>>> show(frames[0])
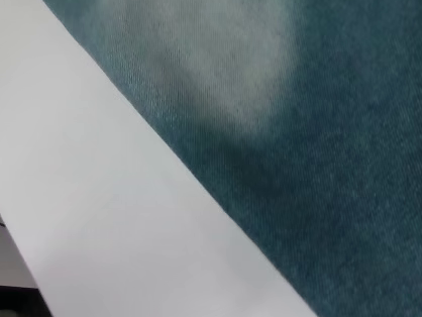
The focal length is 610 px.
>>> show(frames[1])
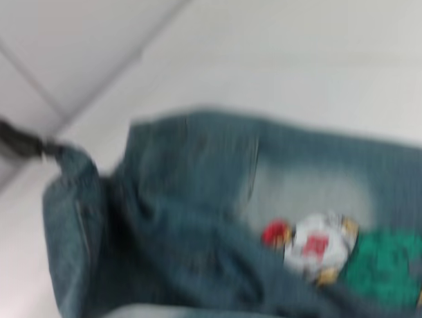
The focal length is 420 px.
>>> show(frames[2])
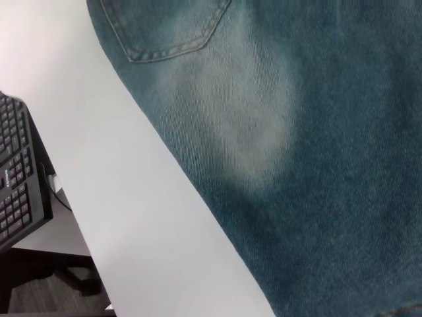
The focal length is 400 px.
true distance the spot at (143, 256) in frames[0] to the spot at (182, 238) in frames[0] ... 2.2 centimeters.
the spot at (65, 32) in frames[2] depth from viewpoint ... 40.1 centimeters.
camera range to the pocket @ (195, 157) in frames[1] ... 52.9 centimeters.
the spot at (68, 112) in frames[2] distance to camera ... 36.3 centimeters.
